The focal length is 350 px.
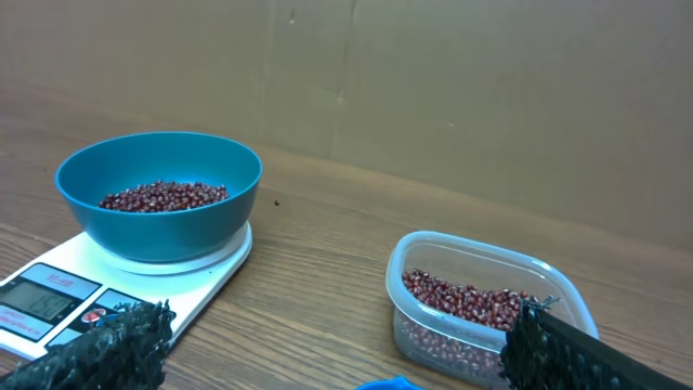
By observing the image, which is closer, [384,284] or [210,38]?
[384,284]

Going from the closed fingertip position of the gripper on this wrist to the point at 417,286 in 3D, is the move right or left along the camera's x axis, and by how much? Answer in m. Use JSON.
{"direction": "right", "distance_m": 0.069}

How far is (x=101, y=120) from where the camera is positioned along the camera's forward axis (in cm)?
64.9

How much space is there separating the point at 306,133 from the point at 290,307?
37.5cm

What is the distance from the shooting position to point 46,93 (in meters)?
0.733

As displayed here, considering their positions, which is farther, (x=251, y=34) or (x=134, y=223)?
(x=251, y=34)

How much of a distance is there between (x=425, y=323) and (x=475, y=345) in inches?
1.46

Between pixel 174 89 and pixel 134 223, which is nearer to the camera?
pixel 134 223

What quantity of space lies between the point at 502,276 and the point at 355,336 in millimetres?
151

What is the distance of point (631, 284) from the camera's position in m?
0.441

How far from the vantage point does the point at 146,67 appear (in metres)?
0.666

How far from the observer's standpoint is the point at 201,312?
30.6cm

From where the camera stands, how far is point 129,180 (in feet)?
1.196

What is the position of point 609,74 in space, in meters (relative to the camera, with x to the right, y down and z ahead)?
(0.370, -0.166, 0.485)

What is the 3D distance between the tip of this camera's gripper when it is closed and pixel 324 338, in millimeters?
227

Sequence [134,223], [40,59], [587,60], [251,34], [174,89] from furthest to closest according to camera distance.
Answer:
[40,59]
[174,89]
[251,34]
[587,60]
[134,223]

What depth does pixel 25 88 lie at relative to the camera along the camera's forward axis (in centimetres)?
74.1

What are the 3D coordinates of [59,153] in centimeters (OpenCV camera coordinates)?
(-42.3, -6.0, 51.7)

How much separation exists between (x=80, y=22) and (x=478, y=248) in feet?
2.641

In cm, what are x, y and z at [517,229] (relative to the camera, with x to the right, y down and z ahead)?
(26.0, 5.4, 52.4)

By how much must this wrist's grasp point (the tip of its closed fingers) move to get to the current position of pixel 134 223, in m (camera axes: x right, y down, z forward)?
(-0.150, -0.013, 0.157)

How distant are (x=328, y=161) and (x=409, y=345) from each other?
404 mm

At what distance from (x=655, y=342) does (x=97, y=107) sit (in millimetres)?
943

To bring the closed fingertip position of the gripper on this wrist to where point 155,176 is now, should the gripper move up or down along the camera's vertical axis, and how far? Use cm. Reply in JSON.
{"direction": "up", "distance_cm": 5.4}

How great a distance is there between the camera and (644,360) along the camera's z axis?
0.334 metres

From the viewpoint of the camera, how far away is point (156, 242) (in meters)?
0.268

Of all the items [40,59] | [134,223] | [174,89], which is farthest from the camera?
[40,59]
